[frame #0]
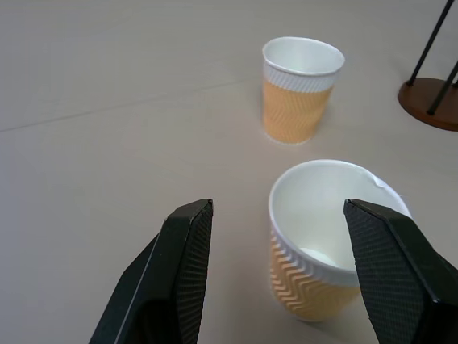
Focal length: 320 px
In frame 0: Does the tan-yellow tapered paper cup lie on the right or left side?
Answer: Right
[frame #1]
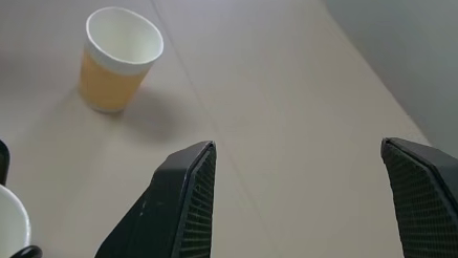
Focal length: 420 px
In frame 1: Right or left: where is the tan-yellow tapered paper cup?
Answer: Left
